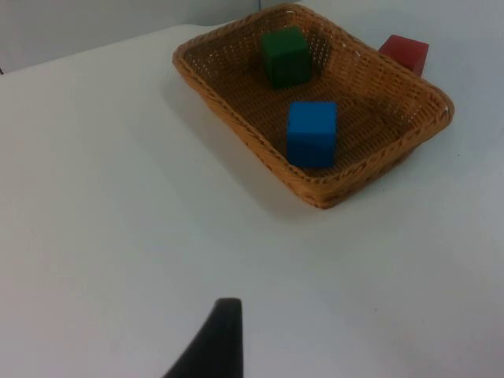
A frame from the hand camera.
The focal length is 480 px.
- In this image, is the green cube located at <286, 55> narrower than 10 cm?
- yes
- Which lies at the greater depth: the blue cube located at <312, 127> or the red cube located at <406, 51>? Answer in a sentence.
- Of the two, the blue cube located at <312, 127> and the red cube located at <406, 51>, the farther is the red cube.
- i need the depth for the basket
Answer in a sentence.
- The basket is at a depth of 54.9 cm.
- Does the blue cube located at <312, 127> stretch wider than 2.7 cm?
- yes
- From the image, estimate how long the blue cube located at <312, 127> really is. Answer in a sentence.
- The longest side of the blue cube located at <312, 127> is approximately 6.9 cm.
